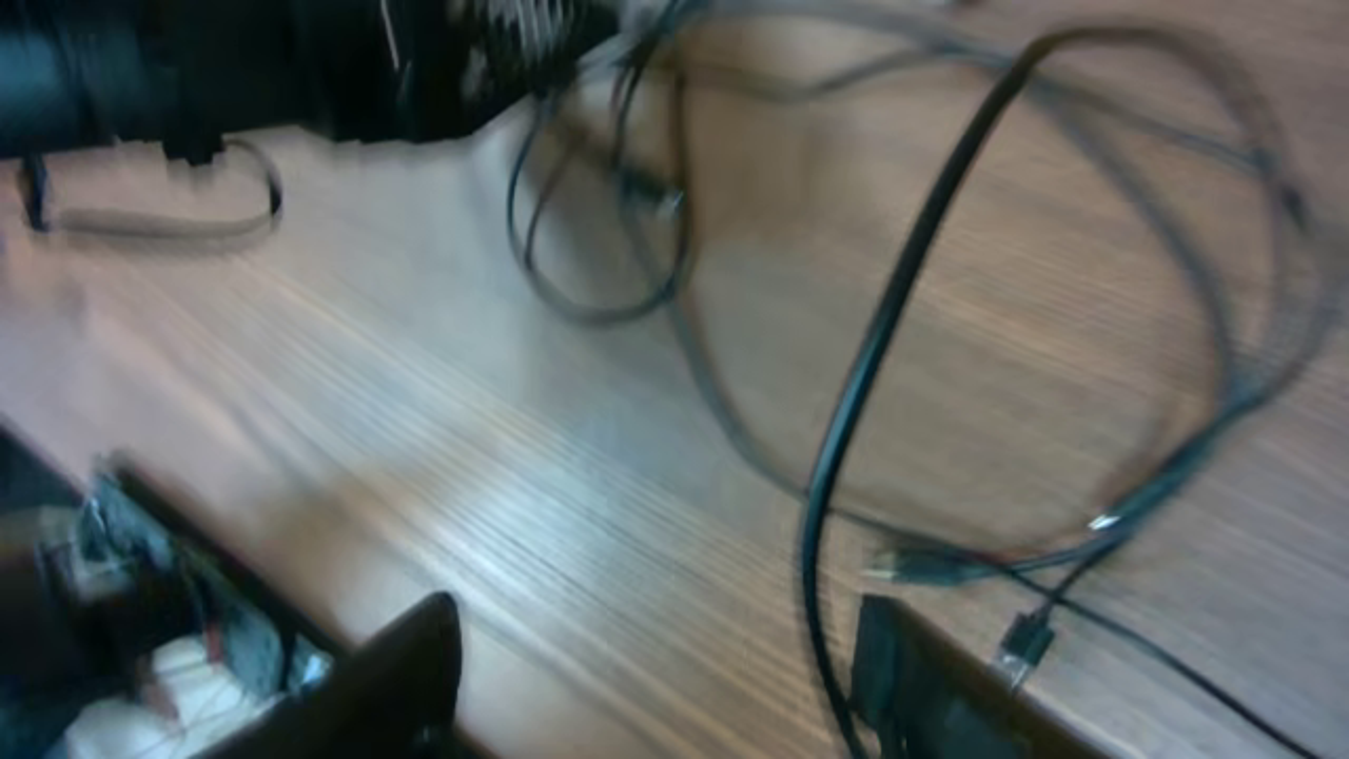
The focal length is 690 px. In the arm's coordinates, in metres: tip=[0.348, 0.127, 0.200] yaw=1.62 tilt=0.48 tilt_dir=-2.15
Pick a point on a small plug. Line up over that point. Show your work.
Small plug: pixel (1027, 639)
Where the gripper would land: (867, 390)
Offset right in the picture ~ 0.068 m
Offset up in the picture ~ -0.097 m
Picture right, in the arm's axes = (cos(yaw), sin(yaw)) = (cos(1.62), sin(1.62)) = (-0.049, 0.999)
Picture up, in the arm's axes = (-sin(yaw), cos(yaw)) = (-0.999, -0.049)
Move = offset right * picture right + offset up * picture up = 0.068 * (-0.049, 0.999) + (-0.097) * (-0.999, -0.049) = (0.094, 0.073) m
Goal = tip + move = (0.348, 0.127) + (0.094, 0.073) = (0.442, 0.200) m
Distance to move = sqrt(0.094**2 + 0.073**2) = 0.119 m
Lined up before the move (within 0.02 m)? 0.119 >= 0.02, so no
